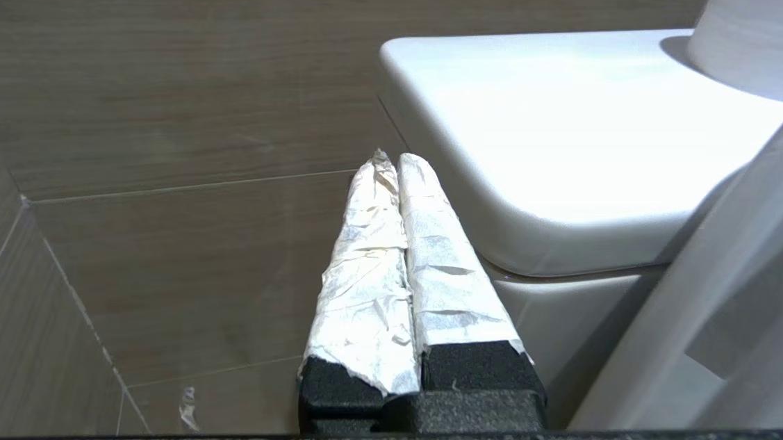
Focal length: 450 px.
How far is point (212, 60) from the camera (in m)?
0.343
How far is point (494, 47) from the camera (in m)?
0.257
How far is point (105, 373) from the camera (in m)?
0.522
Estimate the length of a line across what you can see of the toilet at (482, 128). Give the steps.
True span ~ 17.0 cm
Edges: (380, 55), (668, 262)
Apparent span = sqrt((668 - 380)**2 + (262 - 55)**2) = 355 px
